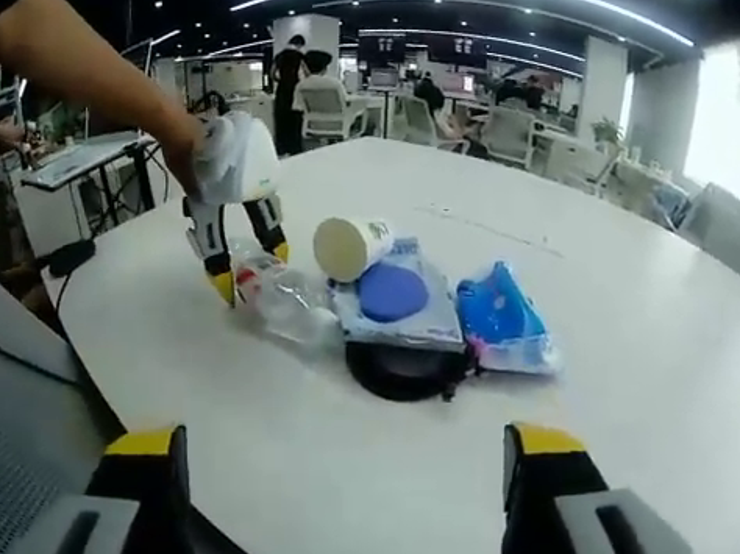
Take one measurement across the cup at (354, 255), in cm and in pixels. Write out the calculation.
True size ≈ 6.5 cm
Edges: (354, 219), (354, 280)
Size in the image = 280 − 219 = 61 px
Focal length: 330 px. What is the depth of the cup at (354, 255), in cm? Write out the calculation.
Depth = focal length × true size ÷ size in the image = 330 × 6.5 ÷ 61 = 35.2 cm
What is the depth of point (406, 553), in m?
0.16
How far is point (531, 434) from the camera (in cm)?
9.2
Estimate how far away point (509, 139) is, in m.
2.61
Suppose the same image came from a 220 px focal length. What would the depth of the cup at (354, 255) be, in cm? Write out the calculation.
Depth = focal length × true size ÷ size in the image = 220 × 6.5 ÷ 61 = 23.4 cm
